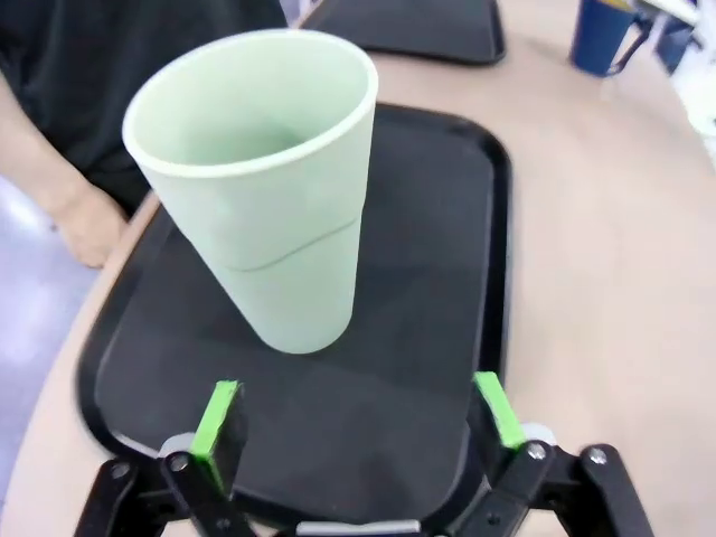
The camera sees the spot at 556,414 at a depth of 8.4 inches.
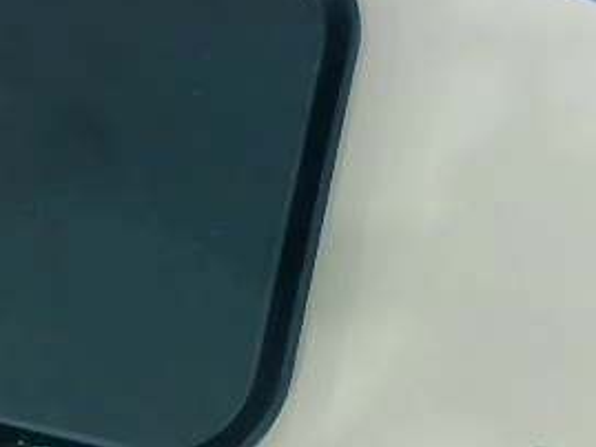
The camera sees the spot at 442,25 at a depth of 15.2 inches.
